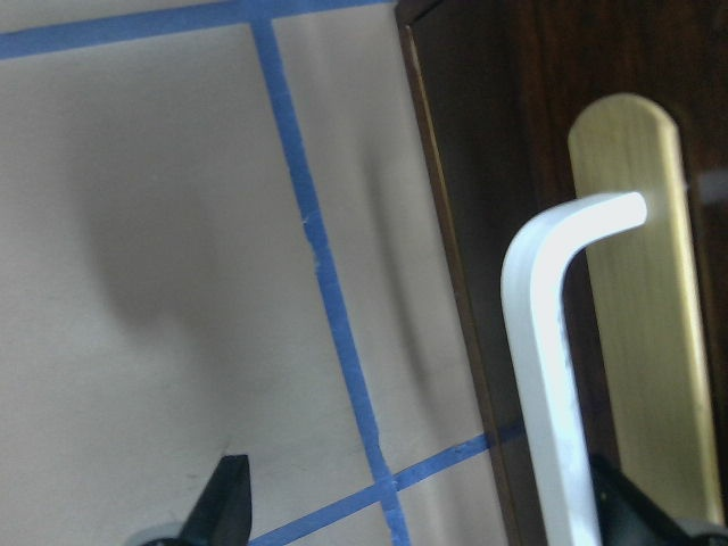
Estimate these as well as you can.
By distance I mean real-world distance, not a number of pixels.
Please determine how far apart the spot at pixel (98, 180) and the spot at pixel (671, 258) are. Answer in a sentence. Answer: The real-world distance between the spot at pixel (98, 180) and the spot at pixel (671, 258) is approximately 210 millimeters.
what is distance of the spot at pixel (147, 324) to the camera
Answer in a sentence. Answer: The spot at pixel (147, 324) is at a depth of 232 millimeters.
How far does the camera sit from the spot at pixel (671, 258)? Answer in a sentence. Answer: The distance from the camera to the spot at pixel (671, 258) is 133 millimeters.
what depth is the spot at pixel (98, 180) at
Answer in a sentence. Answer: The depth of the spot at pixel (98, 180) is 219 millimeters.
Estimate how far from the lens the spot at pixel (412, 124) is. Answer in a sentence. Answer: The camera sees the spot at pixel (412, 124) at a depth of 264 millimeters.
